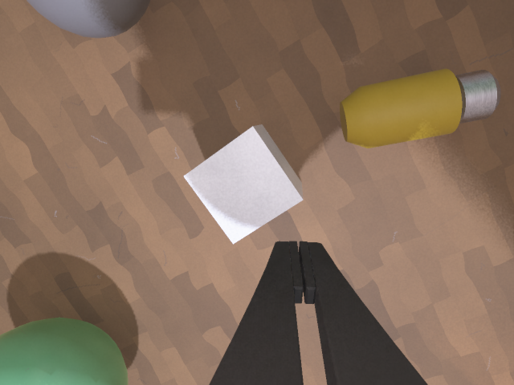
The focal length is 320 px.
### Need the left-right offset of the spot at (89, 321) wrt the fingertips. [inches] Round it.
4 in left.

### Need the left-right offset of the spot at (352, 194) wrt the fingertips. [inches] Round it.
1 in right.

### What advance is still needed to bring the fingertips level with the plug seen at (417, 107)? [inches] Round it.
~1 in.

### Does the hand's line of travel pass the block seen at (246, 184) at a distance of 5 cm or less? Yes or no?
Yes.

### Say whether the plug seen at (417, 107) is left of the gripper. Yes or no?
No.

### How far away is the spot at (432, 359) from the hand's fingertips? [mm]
~100 mm.

